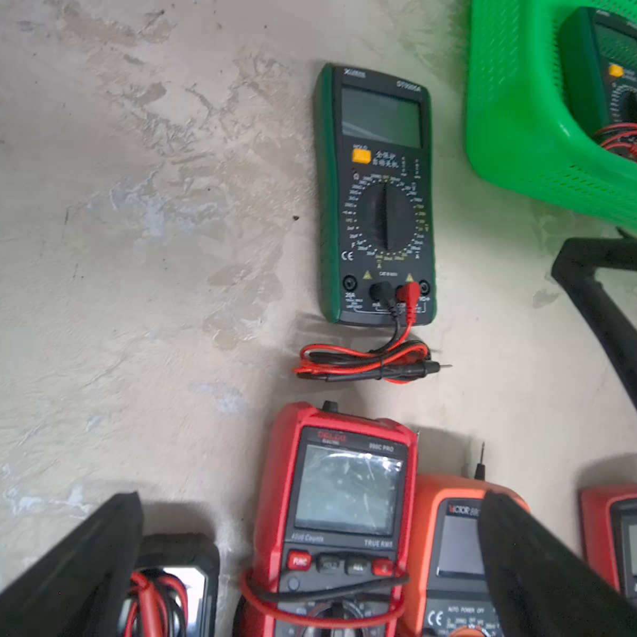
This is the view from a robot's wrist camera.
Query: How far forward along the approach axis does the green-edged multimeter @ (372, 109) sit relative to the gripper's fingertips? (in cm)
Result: 21.9 cm
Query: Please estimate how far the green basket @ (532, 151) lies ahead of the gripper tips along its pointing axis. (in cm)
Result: 19.6 cm
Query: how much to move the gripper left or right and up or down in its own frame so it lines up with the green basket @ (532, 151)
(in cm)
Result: 14.8 cm right, 6.9 cm up
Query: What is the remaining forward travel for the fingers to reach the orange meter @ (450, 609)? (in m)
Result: 0.045 m
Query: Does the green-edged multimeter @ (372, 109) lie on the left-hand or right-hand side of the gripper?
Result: right
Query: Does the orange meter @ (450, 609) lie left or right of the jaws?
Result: right
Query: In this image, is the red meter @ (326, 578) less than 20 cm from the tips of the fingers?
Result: yep
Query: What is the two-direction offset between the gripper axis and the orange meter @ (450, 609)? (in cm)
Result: 7.9 cm right, 14.5 cm down
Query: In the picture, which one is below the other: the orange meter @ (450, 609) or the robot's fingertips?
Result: the orange meter @ (450, 609)
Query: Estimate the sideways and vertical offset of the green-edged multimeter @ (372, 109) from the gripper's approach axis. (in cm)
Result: 4.3 cm right, 9.2 cm up
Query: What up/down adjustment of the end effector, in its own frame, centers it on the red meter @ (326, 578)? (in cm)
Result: 10.2 cm down
